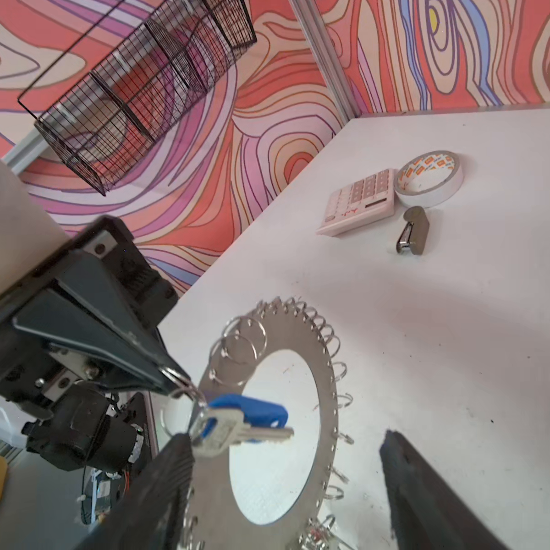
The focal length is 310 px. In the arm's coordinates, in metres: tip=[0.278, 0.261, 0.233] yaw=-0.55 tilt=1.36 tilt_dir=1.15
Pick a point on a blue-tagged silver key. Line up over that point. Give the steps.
Blue-tagged silver key: at (240, 429)
Going straight down, the gripper lands: below the image
Offset right in the image ≈ -0.030 m
Offset up in the image ≈ 0.019 m
Image right, in the arm's axes = (cos(yaw), sin(yaw)) = (cos(-0.55), sin(-0.55)) = (0.853, -0.523)
Image up, in the arm's axes = (-sin(yaw), cos(yaw)) = (0.523, 0.853)
Move = offset right * image right + offset up * image up = -0.030 * (0.853, -0.523) + 0.019 * (0.523, 0.853) = (-0.016, 0.032) m
Target = tip + move = (0.278, 0.261) + (-0.016, 0.032) = (0.262, 0.293) m
Distance to move = sqrt((-0.016)^2 + 0.032^2) = 0.036 m
Already lined up (within 0.02 m)? 0.036 >= 0.02, so no
